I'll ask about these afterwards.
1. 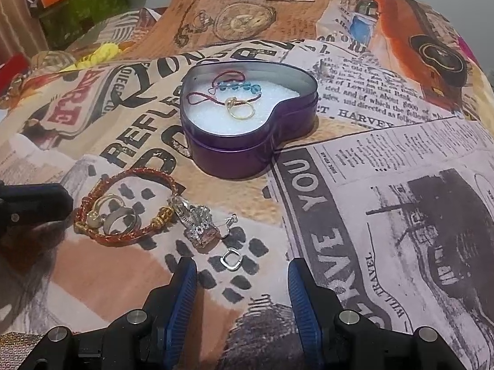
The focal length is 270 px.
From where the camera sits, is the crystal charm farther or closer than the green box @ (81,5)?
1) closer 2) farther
1) closer

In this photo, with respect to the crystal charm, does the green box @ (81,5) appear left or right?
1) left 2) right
1) left

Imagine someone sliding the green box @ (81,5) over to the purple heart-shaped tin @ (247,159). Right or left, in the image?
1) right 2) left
1) right

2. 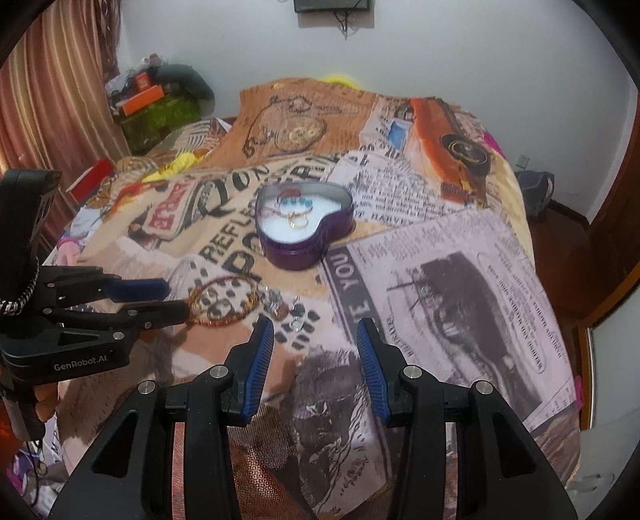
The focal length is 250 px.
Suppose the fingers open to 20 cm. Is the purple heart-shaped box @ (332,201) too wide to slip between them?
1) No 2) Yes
1) No

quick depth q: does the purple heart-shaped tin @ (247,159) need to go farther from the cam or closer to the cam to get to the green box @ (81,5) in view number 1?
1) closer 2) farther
2) farther

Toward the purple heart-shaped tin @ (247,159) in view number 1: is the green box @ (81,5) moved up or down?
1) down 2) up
1) down

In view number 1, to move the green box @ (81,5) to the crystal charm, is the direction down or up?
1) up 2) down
2) down

